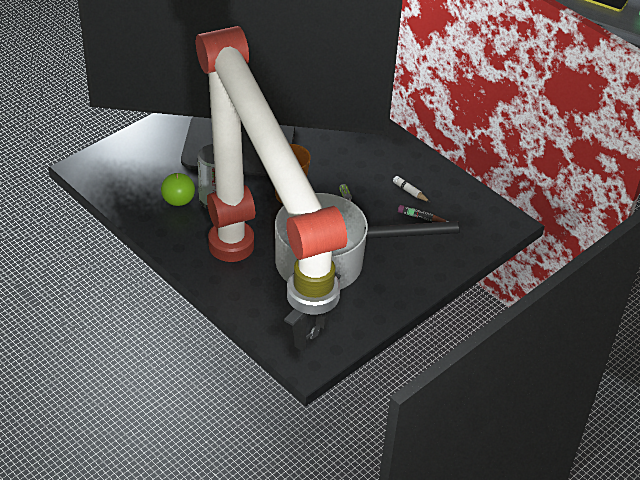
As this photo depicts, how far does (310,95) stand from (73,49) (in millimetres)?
1655

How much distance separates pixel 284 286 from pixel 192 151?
406 millimetres

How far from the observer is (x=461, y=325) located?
10.215ft

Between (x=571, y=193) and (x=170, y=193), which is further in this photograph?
(x=571, y=193)

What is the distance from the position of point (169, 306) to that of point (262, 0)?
108.5 cm

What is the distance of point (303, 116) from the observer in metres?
2.450

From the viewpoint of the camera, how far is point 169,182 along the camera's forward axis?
236.0 cm

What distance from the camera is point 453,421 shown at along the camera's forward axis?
2.041 meters

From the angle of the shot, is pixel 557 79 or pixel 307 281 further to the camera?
pixel 557 79

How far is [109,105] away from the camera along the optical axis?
2.479 meters

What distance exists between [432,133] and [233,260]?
3.073 feet

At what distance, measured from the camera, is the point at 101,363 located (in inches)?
117.21

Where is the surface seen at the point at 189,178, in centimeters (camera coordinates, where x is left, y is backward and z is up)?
(25.4, -237.8, 11.9)

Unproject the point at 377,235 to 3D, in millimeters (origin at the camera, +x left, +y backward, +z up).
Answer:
(-105, -2238, 8)

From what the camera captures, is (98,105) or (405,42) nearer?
(98,105)

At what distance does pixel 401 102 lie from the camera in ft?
10.143

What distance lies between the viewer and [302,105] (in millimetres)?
2430
